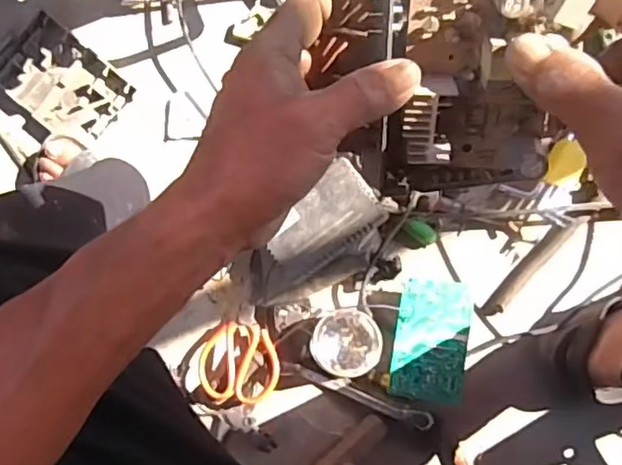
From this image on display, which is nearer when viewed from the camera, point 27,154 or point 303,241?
point 303,241

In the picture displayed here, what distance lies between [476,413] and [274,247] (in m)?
0.335

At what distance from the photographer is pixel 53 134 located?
0.806 meters

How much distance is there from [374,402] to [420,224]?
240 millimetres

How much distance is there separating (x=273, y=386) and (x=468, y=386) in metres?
0.250

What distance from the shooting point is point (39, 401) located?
0.271 m

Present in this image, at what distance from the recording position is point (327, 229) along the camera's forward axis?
2.454 feet

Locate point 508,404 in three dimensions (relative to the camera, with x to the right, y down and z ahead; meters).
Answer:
(0.247, 0.220, 0.787)

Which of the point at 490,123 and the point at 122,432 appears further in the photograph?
the point at 122,432

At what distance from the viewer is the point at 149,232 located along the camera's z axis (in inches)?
10.64

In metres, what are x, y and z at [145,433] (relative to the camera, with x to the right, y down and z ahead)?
(-0.110, 0.133, 0.383)

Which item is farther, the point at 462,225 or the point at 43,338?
the point at 462,225

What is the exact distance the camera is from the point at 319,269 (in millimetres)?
757

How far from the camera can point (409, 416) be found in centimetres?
78.4

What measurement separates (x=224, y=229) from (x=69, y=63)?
2.296 ft

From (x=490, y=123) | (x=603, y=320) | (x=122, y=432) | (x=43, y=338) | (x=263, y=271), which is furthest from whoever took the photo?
(x=263, y=271)

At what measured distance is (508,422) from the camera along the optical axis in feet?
2.579

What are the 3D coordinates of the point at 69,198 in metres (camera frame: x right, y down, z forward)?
(-0.232, -0.032, 0.551)

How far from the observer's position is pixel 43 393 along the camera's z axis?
0.272 m

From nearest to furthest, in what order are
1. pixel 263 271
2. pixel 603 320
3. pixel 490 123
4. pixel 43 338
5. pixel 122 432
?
pixel 43 338 < pixel 490 123 < pixel 122 432 < pixel 603 320 < pixel 263 271

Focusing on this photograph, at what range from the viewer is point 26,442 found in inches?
10.77

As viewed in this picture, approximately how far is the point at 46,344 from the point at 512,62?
24.7cm

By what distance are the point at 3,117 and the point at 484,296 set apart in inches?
28.84
